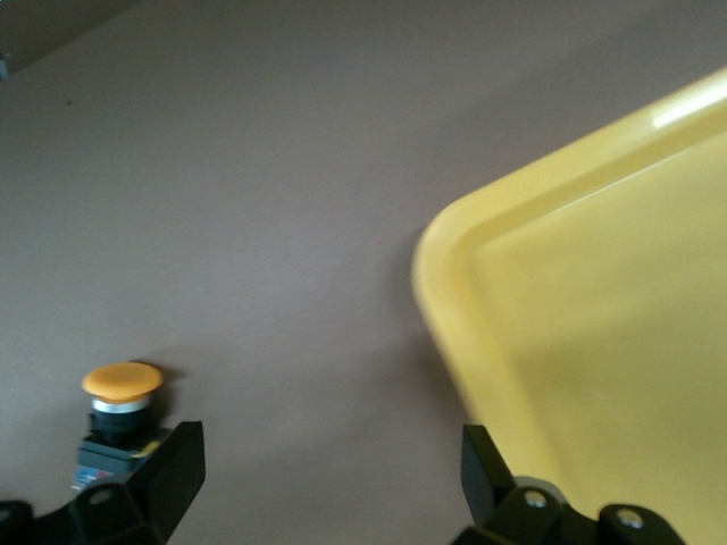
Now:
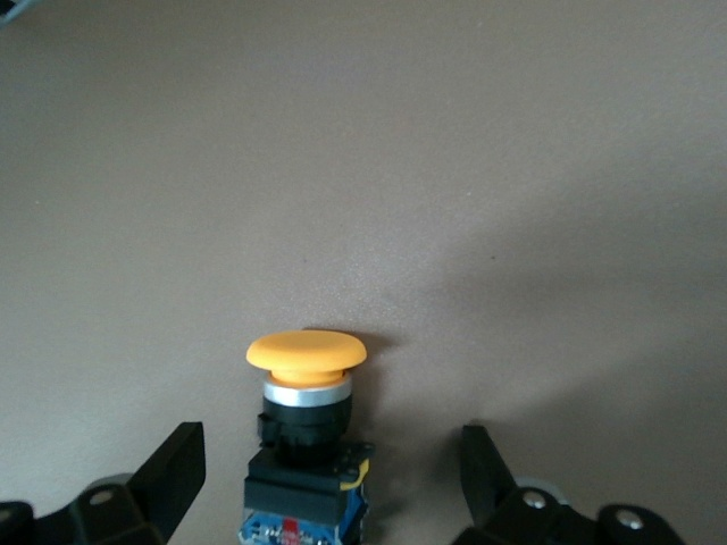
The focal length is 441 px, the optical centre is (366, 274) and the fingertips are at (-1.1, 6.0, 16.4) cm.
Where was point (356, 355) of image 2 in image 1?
[154, 383]
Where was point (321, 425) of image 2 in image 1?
[126, 422]
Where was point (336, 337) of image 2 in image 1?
[145, 371]
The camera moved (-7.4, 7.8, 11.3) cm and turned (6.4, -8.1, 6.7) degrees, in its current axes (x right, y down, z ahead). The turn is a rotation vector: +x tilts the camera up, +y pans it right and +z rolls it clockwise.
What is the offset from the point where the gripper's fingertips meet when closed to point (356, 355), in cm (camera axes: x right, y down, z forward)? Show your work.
Match in image 1: (154, 383)
Lens distortion: small
Corrected for the turn = (154, 383) rotated by (-6.4, 8.1, -6.7) degrees = (237, 450)
Disparity in x = 237 - 356 = -119 px
Pixels from centre = 237 - 366 = -129 px
Depth = (focal length · move right - pixels from centre · move ahead) / disparity = (441 · (-7.4) - (-129) · 11.3) / (-119) = (-3263.4 - (-1457.7)) / (-119) = -1805.7 / (-119) = 15.2 cm
Right of the camera = (x - centre x) · depth / focal length = (356 - 366) · 15.2 / 441 = -0.3 cm
Down from the camera = (y - centre y) · depth / focal length = (355 - 274) · 15.2 / 441 = 2.8 cm
Offset = (right, down, depth) - fingertips = (-0.3, 2.8, 15.2) - (-1.1, 6.0, 16.4) = (0.8, -3.2, -1.2) cm
Between the fingers? no
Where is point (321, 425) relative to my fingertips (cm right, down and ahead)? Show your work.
Match in image 1: (126, 422)
Lens distortion: small
Corrected for the turn = (126, 422) rotated by (-6.4, 8.1, -6.7) degrees = (213, 491)
Disparity in x = 213 - 321 = -108 px
Pixels from centre = 213 - 366 = -153 px
Depth = (focal length · move right - pixels from centre · move ahead) / disparity = (441 · (-7.4) - (-153) · 11.3) / (-108) = (-3263.4 - (-1728.9)) / (-108) = -1534.5 / (-108) = 14.2 cm
Right of the camera = (x - centre x) · depth / focal length = (321 - 366) · 14.2 / 441 = -1.4 cm
Down from the camera = (y - centre y) · depth / focal length = (425 - 274) · 14.2 / 441 = 4.9 cm
Offset = (right, down, depth) - fingertips = (-1.4, 4.9, 14.2) - (-1.1, 6.0, 16.4) = (-0.3, -1.1, -2.2) cm
Between the fingers? maybe
